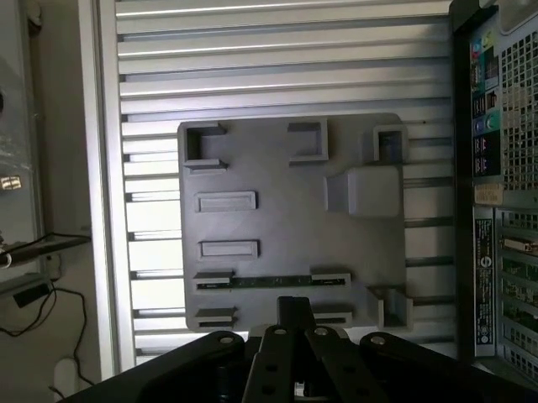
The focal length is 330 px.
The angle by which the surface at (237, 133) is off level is 3 degrees.
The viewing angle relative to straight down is 2 degrees.
